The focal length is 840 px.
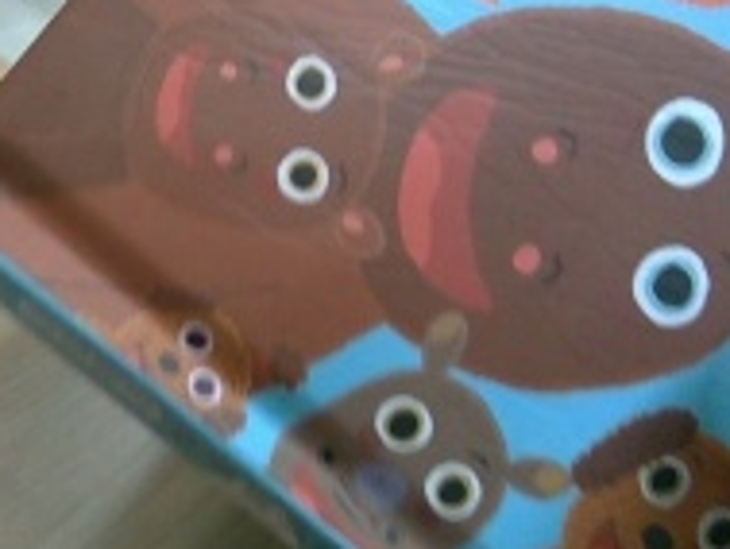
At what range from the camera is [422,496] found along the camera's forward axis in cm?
11.2

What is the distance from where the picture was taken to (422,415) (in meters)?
0.113

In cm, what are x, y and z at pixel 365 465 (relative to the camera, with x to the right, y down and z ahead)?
(0.0, 2.6, 11.2)

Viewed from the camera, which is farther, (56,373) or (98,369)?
(56,373)

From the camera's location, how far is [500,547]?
11.3cm

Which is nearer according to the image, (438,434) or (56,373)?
(438,434)

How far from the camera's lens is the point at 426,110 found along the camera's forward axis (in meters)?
0.115

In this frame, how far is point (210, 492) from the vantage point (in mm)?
168

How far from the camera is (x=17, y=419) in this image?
6.59 inches

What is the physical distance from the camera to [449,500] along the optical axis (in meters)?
0.113

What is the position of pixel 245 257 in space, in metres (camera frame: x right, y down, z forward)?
(-0.016, -0.002, 0.113)

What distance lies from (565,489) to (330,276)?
0.042m

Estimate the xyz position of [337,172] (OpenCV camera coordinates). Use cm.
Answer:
(-0.4, -1.4, 11.4)

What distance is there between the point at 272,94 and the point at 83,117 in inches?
1.03

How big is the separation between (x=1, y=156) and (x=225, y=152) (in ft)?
0.102

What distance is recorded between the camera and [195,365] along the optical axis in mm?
110

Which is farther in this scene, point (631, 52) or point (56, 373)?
point (56, 373)

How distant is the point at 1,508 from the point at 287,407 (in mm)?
78

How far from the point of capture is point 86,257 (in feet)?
0.366

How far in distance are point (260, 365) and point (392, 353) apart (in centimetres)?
1.8

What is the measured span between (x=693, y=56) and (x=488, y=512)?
66mm
